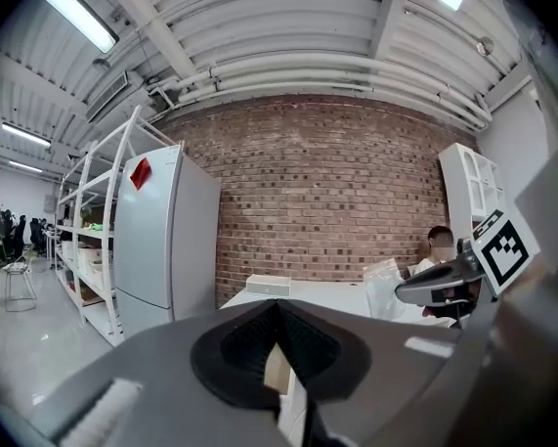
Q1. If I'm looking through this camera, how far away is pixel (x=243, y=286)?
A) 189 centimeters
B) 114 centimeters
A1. B

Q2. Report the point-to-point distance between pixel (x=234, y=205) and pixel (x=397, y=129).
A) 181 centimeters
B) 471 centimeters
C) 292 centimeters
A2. A

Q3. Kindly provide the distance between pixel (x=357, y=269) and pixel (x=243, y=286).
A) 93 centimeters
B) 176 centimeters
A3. A

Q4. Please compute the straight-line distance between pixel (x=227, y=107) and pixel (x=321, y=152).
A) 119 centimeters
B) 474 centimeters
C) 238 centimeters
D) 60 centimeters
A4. A

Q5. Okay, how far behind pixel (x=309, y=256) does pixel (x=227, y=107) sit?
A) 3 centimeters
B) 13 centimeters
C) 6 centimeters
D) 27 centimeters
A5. D

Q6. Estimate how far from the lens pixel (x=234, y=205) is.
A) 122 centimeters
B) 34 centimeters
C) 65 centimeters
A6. A

